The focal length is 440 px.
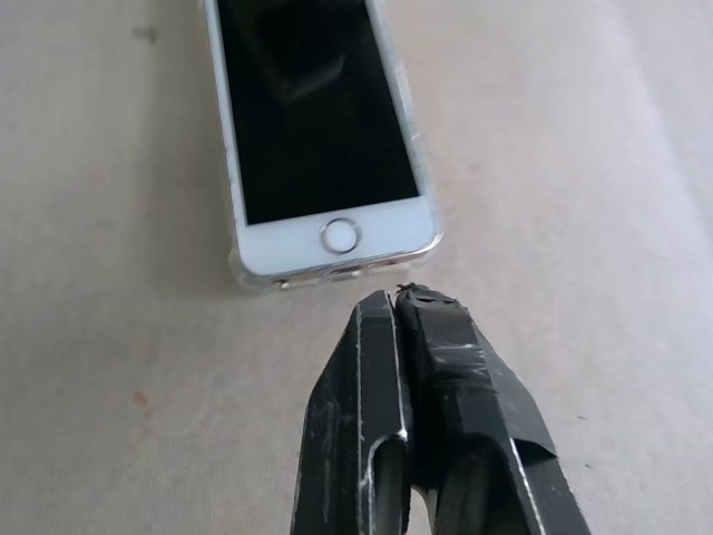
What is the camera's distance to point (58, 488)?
11.8 centimetres

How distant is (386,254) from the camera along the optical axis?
0.415 feet

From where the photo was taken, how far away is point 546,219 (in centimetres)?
14.6

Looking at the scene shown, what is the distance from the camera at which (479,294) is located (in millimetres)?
139

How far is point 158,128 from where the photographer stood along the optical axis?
0.142 m

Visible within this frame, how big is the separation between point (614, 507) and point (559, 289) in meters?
0.066

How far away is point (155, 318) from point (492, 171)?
0.117 metres

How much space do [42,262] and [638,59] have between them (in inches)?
8.36

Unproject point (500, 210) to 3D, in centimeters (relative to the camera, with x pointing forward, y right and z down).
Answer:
(14.6, 4.9, -1.9)

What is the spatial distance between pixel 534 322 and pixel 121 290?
127 millimetres

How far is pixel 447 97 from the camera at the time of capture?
15.1 cm

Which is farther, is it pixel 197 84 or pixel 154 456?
pixel 197 84

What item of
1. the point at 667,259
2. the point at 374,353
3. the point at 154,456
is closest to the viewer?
the point at 374,353

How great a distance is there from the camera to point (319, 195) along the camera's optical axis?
12.7 centimetres

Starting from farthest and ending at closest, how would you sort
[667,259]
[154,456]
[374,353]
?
[667,259], [154,456], [374,353]

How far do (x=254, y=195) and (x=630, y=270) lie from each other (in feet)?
0.402

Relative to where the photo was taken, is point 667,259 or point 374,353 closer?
point 374,353

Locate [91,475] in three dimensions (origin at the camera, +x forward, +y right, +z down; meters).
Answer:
(0.119, -0.071, 0.057)

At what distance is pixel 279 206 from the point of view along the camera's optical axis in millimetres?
125

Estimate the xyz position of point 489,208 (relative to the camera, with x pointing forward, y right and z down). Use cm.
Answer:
(14.5, 4.6, -1.9)

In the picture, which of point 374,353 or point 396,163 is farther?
point 396,163

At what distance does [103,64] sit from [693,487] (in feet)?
0.747

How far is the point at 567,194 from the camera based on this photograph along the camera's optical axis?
0.484ft
